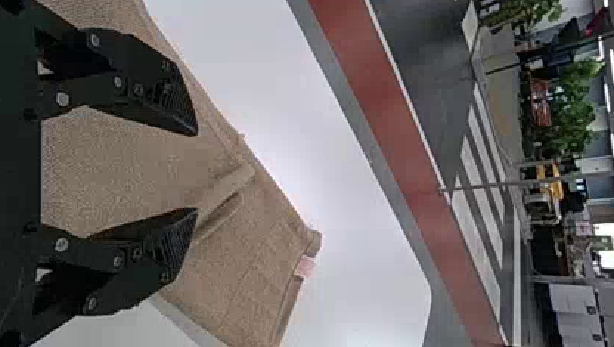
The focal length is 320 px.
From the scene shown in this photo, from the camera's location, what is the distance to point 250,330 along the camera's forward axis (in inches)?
12.80

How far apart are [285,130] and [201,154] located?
0.466 ft

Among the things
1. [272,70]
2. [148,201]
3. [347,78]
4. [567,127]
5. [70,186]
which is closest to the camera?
[70,186]

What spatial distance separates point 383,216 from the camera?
0.60 metres

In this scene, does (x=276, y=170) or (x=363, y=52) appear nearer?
(x=276, y=170)

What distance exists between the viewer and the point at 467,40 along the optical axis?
559.8 centimetres

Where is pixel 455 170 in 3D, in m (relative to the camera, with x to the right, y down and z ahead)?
(1.788, -0.036, 3.828)

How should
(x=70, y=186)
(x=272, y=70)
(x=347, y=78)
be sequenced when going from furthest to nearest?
(x=347, y=78) → (x=272, y=70) → (x=70, y=186)

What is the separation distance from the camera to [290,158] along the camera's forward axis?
426mm

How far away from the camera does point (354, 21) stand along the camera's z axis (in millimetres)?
2507

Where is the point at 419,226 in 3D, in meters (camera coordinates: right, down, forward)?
(1.014, 0.477, 2.859)

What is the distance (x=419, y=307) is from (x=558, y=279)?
7400mm

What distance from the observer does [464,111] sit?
180.97 inches

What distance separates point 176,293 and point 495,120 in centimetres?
701.4

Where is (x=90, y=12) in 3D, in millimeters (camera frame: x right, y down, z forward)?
(-174, -130, 255)

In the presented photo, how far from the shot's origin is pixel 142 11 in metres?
0.29

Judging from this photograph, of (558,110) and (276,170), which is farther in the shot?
(558,110)

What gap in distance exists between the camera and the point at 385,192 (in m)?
2.48

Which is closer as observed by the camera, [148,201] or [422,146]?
[148,201]

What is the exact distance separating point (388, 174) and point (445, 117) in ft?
5.96

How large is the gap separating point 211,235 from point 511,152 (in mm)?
7978

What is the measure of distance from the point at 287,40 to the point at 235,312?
1.172 feet

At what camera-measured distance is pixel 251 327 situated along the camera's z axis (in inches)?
12.90
